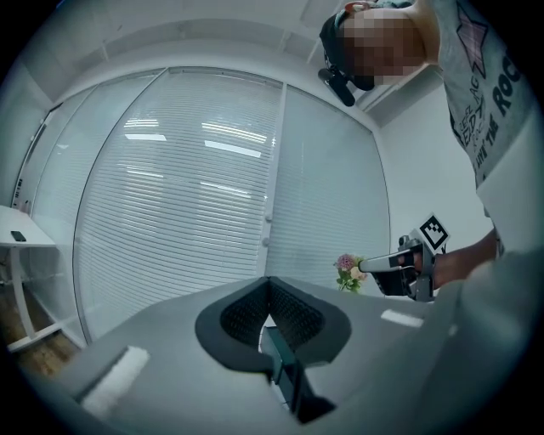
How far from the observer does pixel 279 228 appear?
611 mm

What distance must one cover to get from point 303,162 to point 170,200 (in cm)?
72.2

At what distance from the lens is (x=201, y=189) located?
0.53 m

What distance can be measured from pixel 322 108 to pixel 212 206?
1.19 m

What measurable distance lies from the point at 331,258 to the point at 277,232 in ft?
1.17

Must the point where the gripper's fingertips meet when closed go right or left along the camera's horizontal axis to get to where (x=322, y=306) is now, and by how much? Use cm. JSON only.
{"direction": "right", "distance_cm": 2.1}

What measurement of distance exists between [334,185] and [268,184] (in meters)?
0.43

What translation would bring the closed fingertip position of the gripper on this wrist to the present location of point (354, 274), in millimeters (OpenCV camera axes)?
(286, 153, 270)

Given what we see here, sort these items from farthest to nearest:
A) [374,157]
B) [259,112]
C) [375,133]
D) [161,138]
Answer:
[375,133]
[374,157]
[259,112]
[161,138]

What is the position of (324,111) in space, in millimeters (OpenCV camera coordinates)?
(461, -890, 868)

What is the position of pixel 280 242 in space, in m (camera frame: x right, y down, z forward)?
(0.048, 0.127, 0.602)

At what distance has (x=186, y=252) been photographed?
0.48 meters

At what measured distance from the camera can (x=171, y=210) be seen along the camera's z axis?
483mm

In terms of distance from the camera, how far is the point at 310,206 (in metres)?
0.68

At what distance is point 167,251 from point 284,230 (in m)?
0.54

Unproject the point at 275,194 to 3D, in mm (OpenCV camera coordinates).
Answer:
(29, -109, 633)

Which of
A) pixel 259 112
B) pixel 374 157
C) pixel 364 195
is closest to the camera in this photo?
pixel 259 112

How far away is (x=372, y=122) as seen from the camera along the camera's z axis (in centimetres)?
110.4

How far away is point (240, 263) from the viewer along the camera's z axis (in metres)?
0.53

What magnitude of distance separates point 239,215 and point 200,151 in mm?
379

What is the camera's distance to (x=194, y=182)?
1.725ft

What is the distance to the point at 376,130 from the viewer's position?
108.8 cm

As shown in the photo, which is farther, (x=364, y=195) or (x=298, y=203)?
(x=364, y=195)

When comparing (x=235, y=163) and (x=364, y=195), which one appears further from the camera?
(x=364, y=195)

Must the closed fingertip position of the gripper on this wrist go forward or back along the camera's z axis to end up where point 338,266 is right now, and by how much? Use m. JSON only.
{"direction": "forward", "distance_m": 0.344}

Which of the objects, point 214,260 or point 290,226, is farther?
point 290,226

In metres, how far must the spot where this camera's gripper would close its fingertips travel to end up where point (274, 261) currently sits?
0.50
